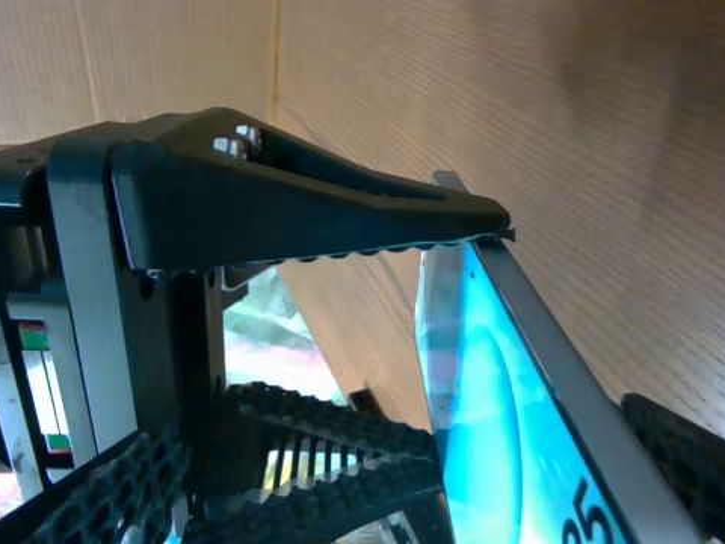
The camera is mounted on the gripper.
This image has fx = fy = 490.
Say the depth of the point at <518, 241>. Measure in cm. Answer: Approximately 26.9 cm.
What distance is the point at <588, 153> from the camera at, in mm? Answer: Approximately 221 mm.
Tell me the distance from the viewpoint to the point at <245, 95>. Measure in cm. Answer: Approximately 63.6 cm.
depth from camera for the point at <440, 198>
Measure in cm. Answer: Approximately 11.3 cm.
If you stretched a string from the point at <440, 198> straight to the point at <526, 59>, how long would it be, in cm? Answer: Approximately 17.5 cm.
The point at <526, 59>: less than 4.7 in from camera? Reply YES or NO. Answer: NO.
